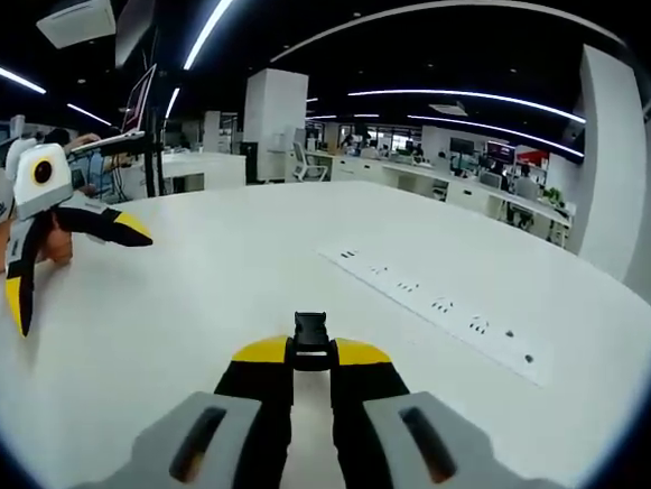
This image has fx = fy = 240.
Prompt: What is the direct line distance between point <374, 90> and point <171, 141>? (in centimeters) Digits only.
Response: 477.2

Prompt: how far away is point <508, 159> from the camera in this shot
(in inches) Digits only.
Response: 127.2

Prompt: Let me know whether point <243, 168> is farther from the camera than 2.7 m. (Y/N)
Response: N

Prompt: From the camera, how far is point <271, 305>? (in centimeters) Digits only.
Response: 18.8

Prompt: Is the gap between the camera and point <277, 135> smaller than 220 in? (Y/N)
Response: Y

